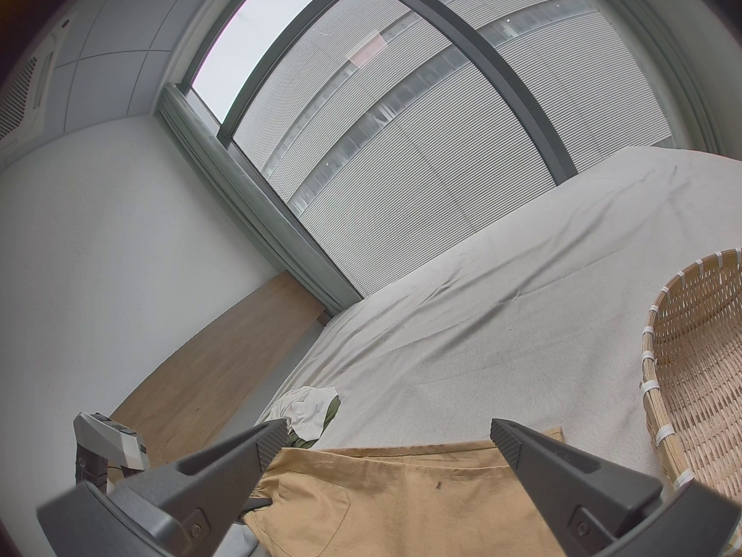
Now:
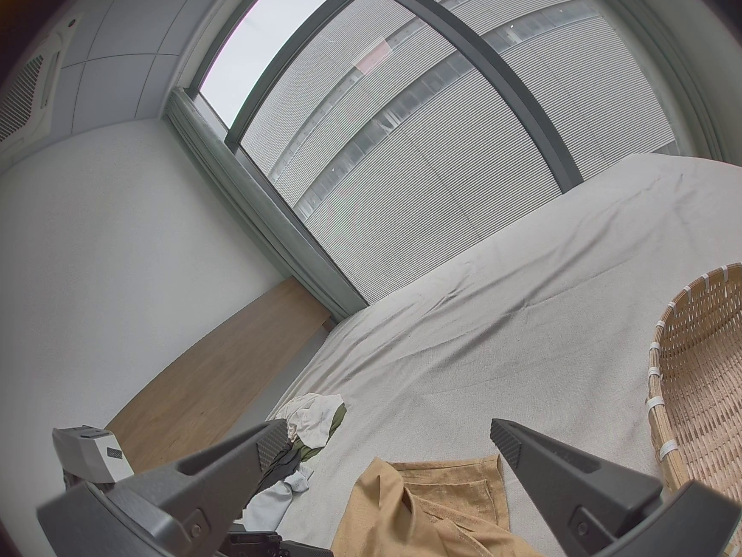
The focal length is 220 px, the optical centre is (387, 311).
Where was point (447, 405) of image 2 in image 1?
[439, 394]
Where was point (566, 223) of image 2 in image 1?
[559, 214]
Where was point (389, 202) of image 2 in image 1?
[382, 195]
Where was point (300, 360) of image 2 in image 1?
[295, 355]
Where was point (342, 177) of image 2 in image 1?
[336, 171]
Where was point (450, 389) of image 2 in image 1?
[442, 379]
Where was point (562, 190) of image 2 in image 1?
[556, 182]
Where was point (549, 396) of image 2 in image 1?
[541, 383]
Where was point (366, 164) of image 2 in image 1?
[360, 156]
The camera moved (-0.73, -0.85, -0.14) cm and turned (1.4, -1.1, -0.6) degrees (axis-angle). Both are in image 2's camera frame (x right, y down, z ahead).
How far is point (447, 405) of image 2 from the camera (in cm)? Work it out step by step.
Match in image 1: (439, 394)
Lens distortion: small
Corrected for the turn = (439, 394) rotated by (-1.4, 1.1, 0.6) degrees = (443, 401)
Parallax in x = 443 - 447 = -4 px, too small to triangulate
Depth ≈ 34.1 cm
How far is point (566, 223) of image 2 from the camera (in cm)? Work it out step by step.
Match in image 1: (559, 214)
Lens distortion: too large to triangulate
Depth ≈ 52.3 cm
